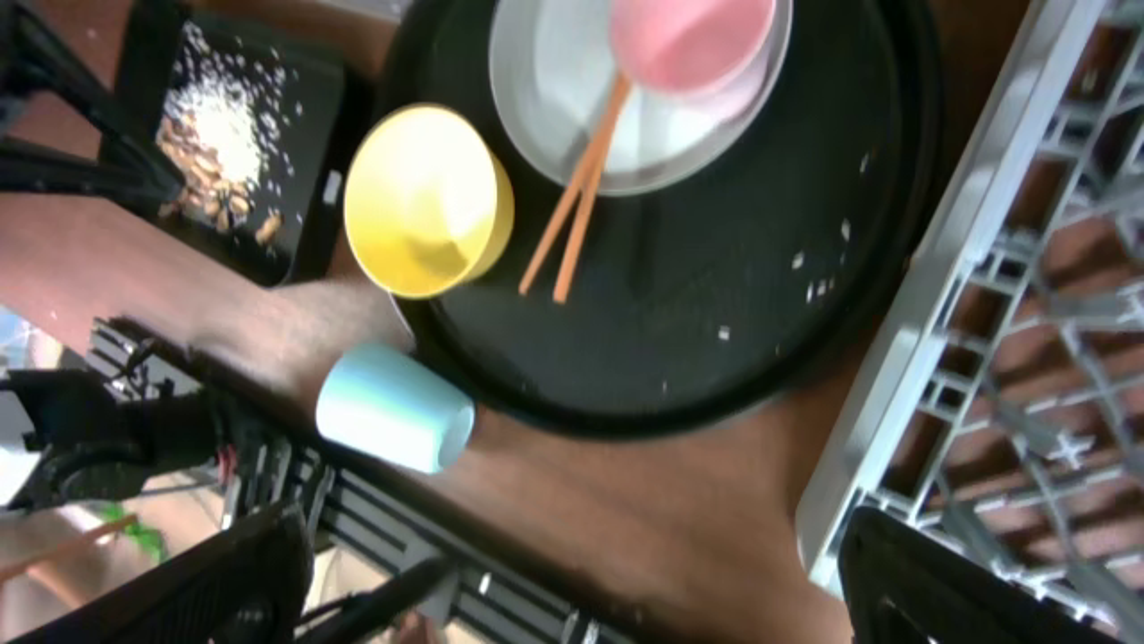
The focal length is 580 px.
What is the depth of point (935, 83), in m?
0.285
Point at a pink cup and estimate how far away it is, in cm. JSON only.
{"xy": [689, 43], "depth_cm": 26.4}
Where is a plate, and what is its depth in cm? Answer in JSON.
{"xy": [555, 68], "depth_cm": 38.1}
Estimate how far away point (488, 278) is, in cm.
40.7
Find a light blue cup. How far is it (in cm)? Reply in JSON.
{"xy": [395, 412], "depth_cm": 36.9}
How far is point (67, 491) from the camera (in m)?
0.381
